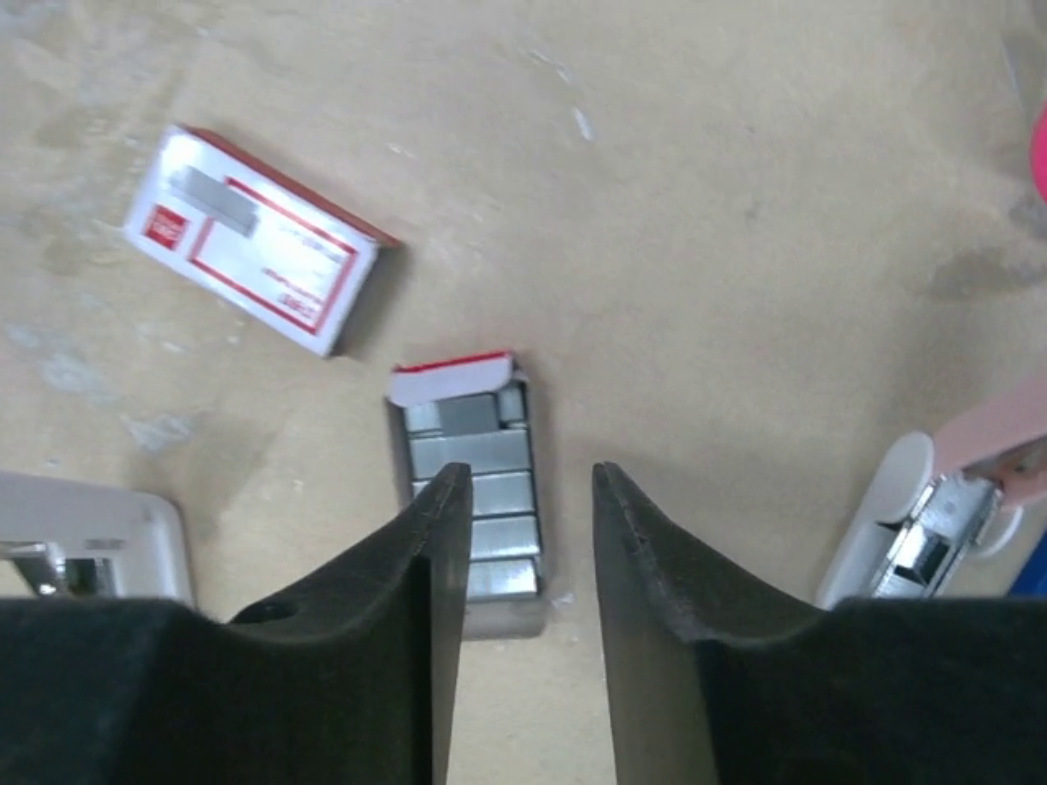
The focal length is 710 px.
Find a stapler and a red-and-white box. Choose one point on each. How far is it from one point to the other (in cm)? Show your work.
Stapler: at (1042, 434), depth ≈ 14.5 cm
Red-and-white box: at (228, 221), depth ≈ 19.7 cm
Difference across the image ≈ 19.8 cm
Depth difference = 19.7 − 14.5 = 5.2 cm
Total distance = √(difference across the image² + depth difference²) = √(19.8² + 5.2²) = 20.5 cm
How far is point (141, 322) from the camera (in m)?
0.22
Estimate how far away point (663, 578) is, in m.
0.09
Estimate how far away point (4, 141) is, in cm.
21.6
